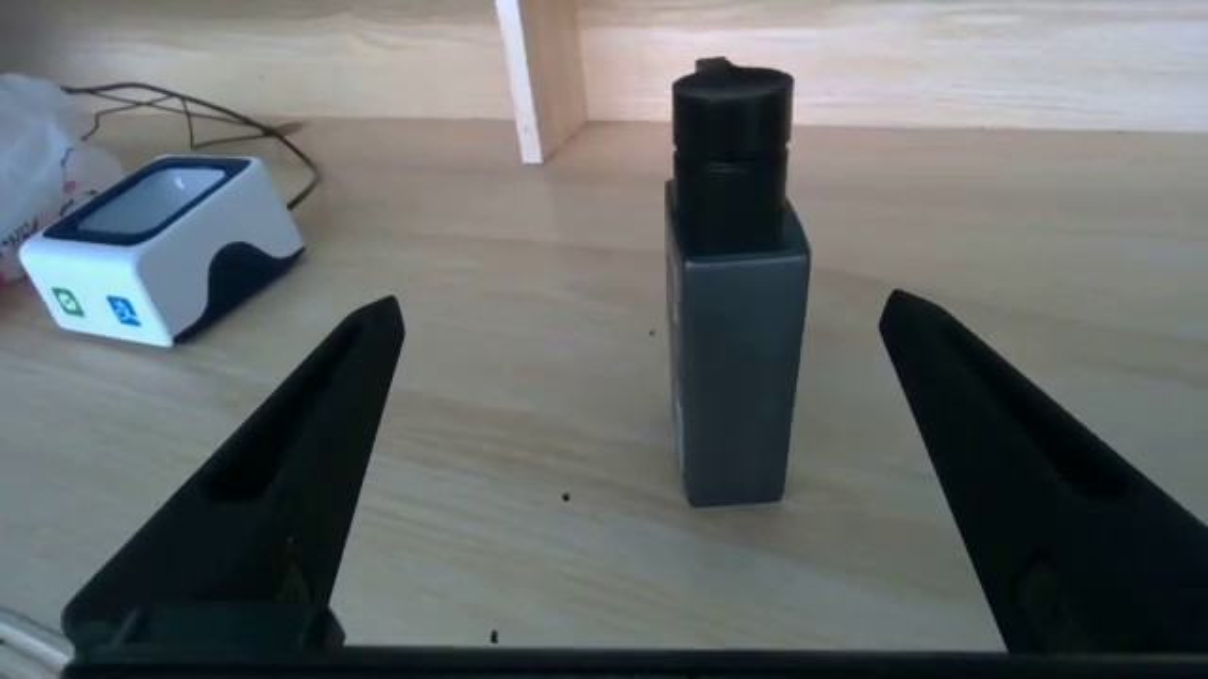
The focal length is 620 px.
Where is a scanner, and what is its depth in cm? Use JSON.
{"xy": [163, 246], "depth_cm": 32.2}
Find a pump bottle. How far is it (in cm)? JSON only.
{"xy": [735, 359], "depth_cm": 17.7}
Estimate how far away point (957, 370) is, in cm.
9.6
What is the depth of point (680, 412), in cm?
20.3
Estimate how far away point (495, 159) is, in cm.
50.6
